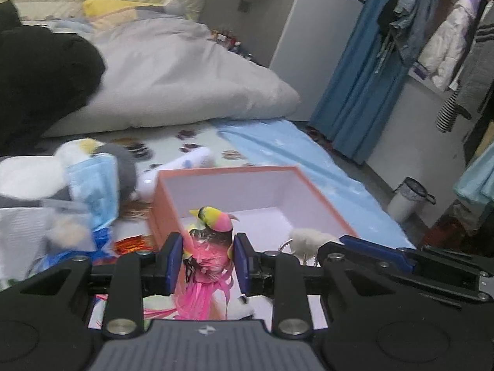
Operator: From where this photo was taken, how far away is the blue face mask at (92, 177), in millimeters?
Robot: 435 mm
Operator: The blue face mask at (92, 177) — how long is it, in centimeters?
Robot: 11.3 cm
